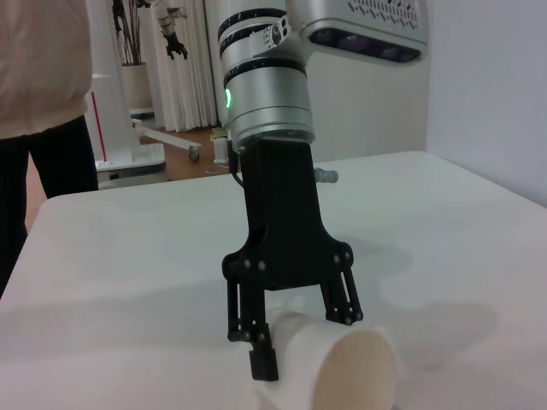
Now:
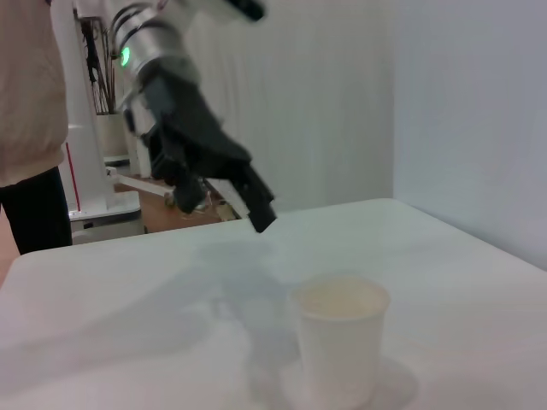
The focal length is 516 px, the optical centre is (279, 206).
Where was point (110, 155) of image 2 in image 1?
[135, 108]
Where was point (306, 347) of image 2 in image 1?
hidden
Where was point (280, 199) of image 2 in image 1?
hidden
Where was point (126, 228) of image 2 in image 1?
[151, 180]
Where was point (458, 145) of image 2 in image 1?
[499, 95]
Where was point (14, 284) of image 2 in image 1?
[43, 226]
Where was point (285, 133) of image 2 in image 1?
[312, 86]
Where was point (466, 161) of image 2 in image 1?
[506, 111]
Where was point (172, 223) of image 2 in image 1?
[196, 176]
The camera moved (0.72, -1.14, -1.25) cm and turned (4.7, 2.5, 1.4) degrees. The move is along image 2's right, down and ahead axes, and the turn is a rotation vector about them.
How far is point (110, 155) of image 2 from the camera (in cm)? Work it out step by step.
Same point in image 1: (135, 108)
Lens distortion: small
With the camera's turn undone = (135, 108) rotated by (-4.7, -2.5, -1.4) degrees = (110, 154)
Parallax in y = 154 - 155 = -1 px, too small to triangulate
Estimated depth: about 365.9 cm
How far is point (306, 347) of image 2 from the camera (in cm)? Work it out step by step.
Same point in image 1: hidden, so can't triangulate
Estimated depth: about 38.1 cm
